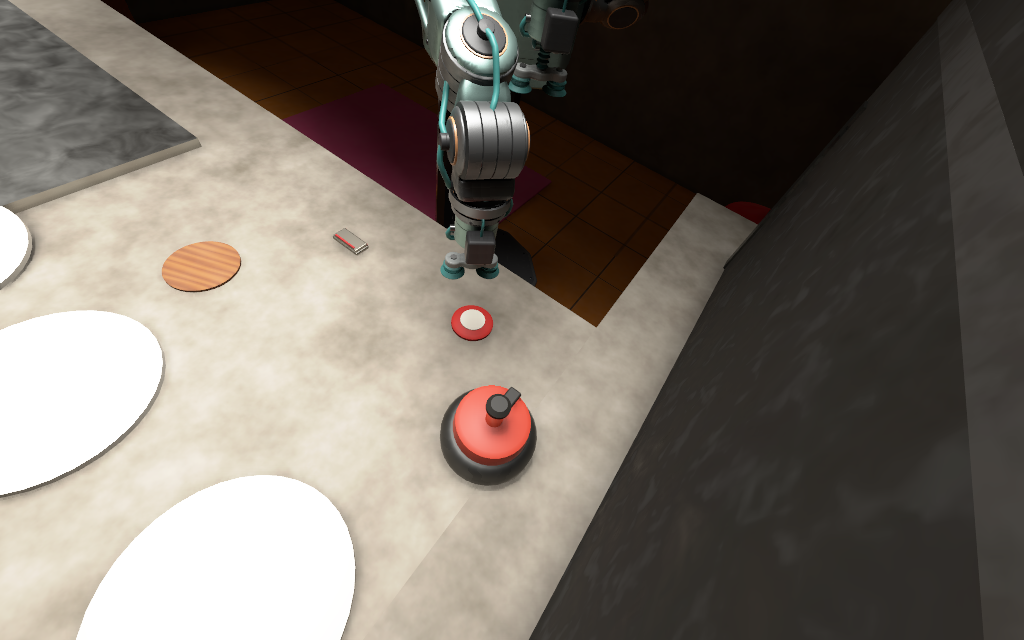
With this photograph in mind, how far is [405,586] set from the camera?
0.438 meters

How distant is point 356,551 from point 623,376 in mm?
438

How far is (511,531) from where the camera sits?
1.598 feet

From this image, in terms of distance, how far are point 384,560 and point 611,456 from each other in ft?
1.033

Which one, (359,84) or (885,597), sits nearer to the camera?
(885,597)

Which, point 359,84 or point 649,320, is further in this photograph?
point 359,84

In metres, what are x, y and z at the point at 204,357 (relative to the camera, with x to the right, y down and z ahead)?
(-0.418, 0.051, 0.545)

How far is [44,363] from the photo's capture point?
488mm

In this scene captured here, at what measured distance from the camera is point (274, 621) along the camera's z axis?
0.389 m

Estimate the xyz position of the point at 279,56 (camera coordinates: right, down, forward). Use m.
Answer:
(-1.575, -1.785, 2.715)

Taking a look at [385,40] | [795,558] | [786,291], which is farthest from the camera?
[385,40]

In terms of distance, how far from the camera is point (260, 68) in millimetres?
2590

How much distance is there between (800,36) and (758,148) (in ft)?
1.723

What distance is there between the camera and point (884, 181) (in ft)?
1.080

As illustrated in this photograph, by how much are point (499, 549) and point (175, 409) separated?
437 millimetres

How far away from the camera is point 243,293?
2.010 feet

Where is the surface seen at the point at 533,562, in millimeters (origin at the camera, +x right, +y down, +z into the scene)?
(25, 286, 472)

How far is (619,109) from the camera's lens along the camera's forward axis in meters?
2.577

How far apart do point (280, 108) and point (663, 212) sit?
237.3 centimetres

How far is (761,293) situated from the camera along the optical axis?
0.456 meters

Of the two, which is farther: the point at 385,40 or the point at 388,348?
the point at 385,40

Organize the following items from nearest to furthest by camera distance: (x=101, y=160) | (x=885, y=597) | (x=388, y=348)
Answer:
(x=885, y=597)
(x=388, y=348)
(x=101, y=160)

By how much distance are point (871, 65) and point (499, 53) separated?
2.374 m
